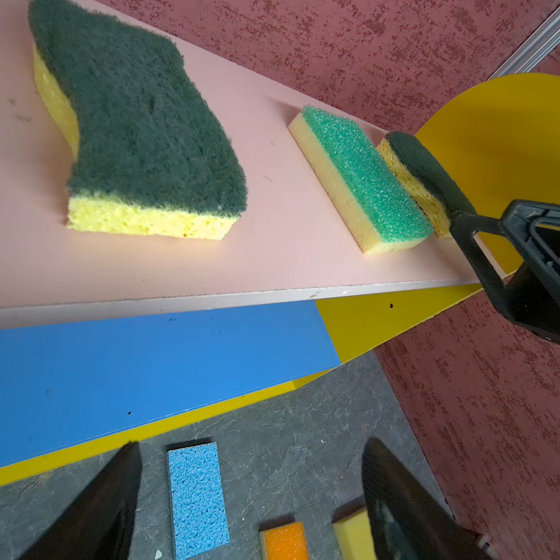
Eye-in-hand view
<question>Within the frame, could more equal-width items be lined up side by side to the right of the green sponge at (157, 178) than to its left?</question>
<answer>yes</answer>
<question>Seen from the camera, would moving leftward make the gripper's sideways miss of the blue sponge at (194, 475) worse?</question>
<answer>no</answer>
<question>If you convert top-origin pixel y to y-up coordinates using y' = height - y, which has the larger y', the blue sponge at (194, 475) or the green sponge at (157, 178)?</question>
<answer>the green sponge</answer>
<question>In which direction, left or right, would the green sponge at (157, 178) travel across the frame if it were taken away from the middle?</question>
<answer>left</answer>
